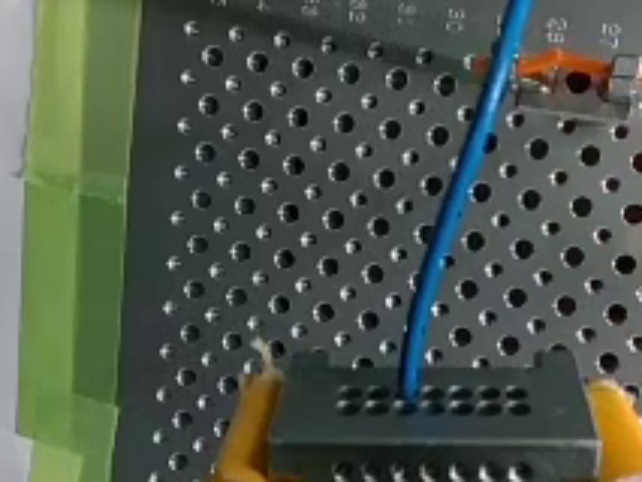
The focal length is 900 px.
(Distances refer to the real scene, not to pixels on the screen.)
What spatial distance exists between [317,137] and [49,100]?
12.5 centimetres

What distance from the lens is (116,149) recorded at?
16.19 inches

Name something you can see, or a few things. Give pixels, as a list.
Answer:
- grey connector (435, 420)

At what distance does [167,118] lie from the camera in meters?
0.402

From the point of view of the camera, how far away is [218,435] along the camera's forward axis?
0.411 m

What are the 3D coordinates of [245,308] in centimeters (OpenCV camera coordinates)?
(-3.3, 3.0, 39.9)

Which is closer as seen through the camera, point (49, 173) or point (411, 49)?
point (411, 49)

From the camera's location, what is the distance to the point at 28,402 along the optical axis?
0.441 metres

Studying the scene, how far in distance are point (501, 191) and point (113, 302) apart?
0.183 metres

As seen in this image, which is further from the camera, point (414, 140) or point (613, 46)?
point (414, 140)

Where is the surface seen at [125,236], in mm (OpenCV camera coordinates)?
(-86, -2, 414)

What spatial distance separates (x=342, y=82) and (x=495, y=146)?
0.223 feet

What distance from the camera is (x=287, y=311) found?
392mm

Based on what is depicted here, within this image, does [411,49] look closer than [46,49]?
Yes

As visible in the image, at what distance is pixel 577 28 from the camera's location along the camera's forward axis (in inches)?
13.43

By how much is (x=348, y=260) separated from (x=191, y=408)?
101mm

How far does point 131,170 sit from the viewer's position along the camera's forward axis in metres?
0.410

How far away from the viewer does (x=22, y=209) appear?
0.431m
